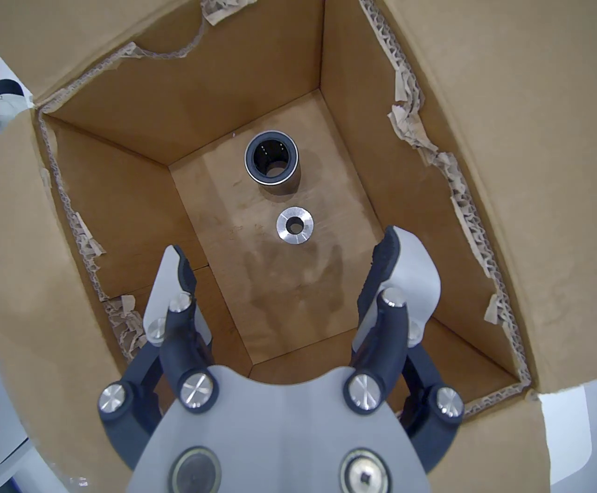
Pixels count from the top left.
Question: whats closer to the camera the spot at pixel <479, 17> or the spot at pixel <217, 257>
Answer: spot at pixel <479, 17>

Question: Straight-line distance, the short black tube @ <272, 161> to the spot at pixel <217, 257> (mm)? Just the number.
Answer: 137

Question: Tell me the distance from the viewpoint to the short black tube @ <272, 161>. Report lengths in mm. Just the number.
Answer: 253

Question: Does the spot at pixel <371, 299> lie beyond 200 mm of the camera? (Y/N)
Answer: N

